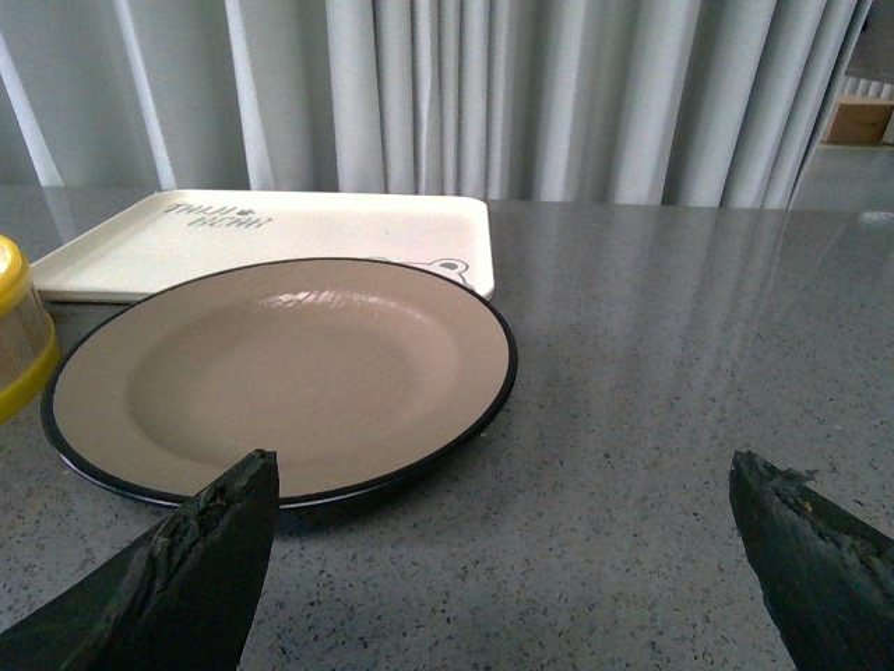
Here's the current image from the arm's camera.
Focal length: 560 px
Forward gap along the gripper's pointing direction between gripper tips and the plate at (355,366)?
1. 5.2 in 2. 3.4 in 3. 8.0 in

3. 8.0 in

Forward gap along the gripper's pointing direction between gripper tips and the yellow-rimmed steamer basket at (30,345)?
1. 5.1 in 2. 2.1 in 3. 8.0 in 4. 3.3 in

3. 8.0 in

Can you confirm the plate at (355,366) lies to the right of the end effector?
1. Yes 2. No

2. No

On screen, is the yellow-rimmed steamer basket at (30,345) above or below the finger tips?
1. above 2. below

1. above

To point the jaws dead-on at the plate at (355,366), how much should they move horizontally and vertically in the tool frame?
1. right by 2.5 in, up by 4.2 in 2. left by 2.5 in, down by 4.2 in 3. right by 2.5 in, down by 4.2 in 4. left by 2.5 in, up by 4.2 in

2. left by 2.5 in, down by 4.2 in

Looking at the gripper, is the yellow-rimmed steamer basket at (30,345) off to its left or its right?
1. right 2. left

2. left

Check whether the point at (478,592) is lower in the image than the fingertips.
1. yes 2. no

1. yes

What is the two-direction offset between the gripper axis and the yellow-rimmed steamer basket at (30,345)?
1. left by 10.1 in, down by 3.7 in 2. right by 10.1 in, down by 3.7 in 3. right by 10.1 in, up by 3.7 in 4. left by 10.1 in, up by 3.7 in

1. left by 10.1 in, down by 3.7 in

